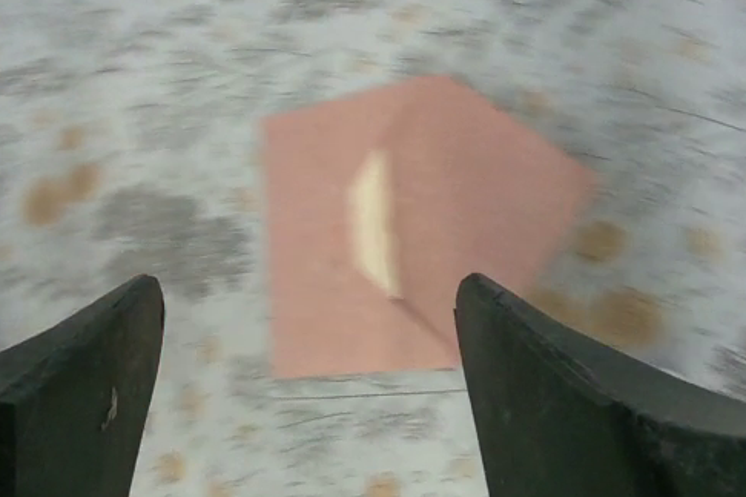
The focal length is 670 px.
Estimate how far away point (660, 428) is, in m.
0.06
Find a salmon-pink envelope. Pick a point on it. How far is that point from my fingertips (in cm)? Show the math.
Where the fingertips would meet: pixel (308, 288), depth: about 14.9 cm
Salmon-pink envelope: pixel (425, 192), depth: about 37.2 cm
Ahead = object depth - fingertip depth = 37.2 - 14.9 = 22.3 cm
Right of the fingertips: about 6.5 cm
Down from the fingertips: about -2.6 cm
Distance = sqrt(ahead^2 + right^2 + down^2) = sqrt(22.3^2 + 6.5^2 + (-2.6)^2) = 23.4 cm
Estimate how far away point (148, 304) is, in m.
0.13
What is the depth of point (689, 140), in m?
0.32
